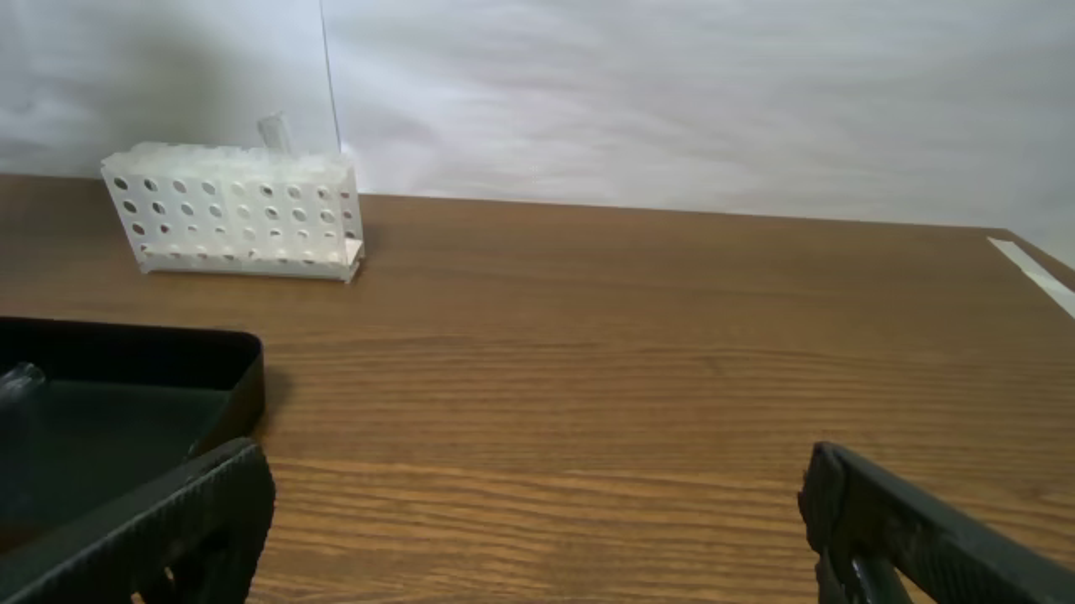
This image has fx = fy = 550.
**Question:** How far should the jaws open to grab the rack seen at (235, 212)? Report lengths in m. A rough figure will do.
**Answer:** 0.10 m

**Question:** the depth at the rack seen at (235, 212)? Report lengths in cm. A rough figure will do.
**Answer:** 44 cm

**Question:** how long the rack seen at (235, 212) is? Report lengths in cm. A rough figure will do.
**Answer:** 19 cm

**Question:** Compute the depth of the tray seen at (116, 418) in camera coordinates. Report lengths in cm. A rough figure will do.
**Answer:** 32 cm

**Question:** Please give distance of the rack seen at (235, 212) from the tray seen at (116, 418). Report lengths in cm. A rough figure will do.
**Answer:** 18 cm

